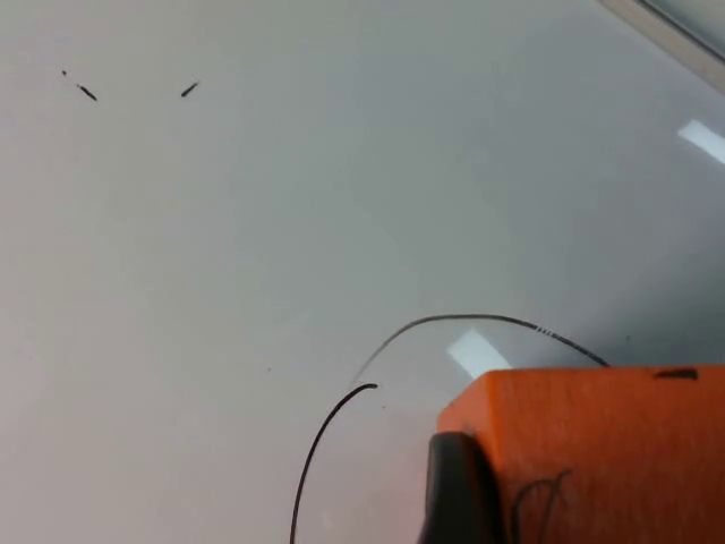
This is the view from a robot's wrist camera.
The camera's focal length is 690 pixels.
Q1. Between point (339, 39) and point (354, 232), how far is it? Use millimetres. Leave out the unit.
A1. 80

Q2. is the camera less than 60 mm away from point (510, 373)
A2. no

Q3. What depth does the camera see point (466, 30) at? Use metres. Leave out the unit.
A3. 0.266

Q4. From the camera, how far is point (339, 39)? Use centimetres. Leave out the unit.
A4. 26.5

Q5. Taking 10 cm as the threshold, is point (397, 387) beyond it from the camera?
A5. yes

